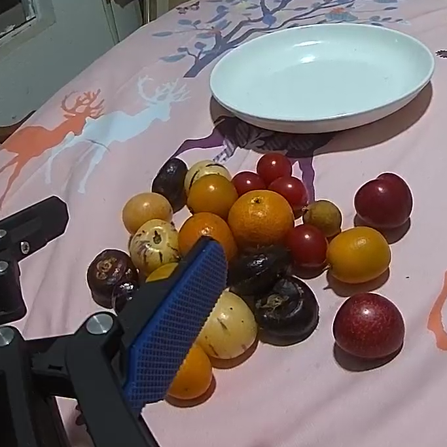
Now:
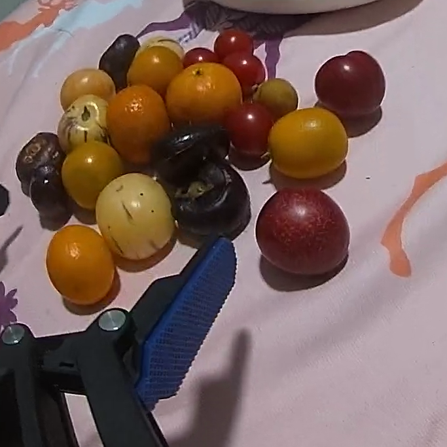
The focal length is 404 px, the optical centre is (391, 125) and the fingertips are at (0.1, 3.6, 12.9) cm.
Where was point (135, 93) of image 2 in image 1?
[205, 221]
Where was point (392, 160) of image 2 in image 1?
[424, 260]
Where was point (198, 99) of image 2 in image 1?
[260, 224]
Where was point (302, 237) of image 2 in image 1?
[373, 332]
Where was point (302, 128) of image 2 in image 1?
[354, 246]
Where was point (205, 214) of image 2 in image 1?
[286, 320]
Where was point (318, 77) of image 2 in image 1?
[357, 199]
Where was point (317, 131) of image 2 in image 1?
[367, 247]
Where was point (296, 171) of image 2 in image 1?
[351, 278]
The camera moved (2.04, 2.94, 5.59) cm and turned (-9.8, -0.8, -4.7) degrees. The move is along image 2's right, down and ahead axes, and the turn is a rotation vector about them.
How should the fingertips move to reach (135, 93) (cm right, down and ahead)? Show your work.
In image 1: (205, 221)
Lens distortion: too large to triangulate
Depth: about 19.4 cm
Right of the camera: about -14.4 cm
Down from the camera: about -1.8 cm
From the fingertips = (right, down, depth) - fingertips = (-14.4, -1.8, 19.4) - (0.1, 3.6, 12.9) = (-14.5, -5.4, 6.5) cm
Would closing now pinch that exact spot? no
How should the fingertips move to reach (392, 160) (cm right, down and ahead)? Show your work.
In image 1: (424, 260)
Lens distortion: too large to triangulate
Depth: about 22.0 cm
Right of the camera = (x - centre x) * depth / focal length = (392 - 391) * 22.0 / 404 = 0.1 cm
Down from the camera = (y - centre y) * depth / focal length = (160 - 125) * 22.0 / 404 = 1.9 cm
From the fingertips = (right, down, depth) - fingertips = (0.1, 1.9, 22.0) - (0.1, 3.6, 12.9) = (0.0, -1.7, 9.1) cm
Would closing now pinch that exact spot? no
